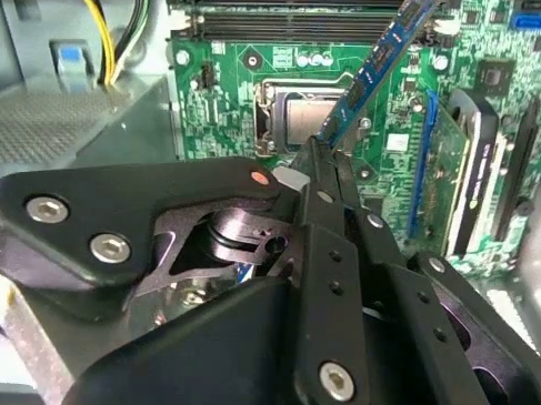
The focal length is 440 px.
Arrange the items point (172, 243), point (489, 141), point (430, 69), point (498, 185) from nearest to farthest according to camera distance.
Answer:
point (172, 243) < point (489, 141) < point (430, 69) < point (498, 185)

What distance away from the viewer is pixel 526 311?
0.307m

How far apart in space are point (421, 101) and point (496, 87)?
0.147 feet

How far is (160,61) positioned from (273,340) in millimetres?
250

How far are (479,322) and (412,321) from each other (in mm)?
29

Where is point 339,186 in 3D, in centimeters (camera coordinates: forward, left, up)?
(14.4, -2.3, 0.5)

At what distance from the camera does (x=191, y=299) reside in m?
0.311

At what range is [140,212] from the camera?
86 millimetres

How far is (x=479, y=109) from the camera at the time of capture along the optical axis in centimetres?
20.9

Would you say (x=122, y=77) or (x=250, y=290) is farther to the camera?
(x=122, y=77)

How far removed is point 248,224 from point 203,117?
0.192m

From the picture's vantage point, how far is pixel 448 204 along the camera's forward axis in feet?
0.766

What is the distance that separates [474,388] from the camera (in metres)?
0.076

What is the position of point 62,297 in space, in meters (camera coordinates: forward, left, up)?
(0.072, 0.033, -0.015)

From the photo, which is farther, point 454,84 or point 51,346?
point 454,84

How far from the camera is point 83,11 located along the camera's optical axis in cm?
27.6

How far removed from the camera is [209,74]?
0.274m

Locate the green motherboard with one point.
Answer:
(258,53)
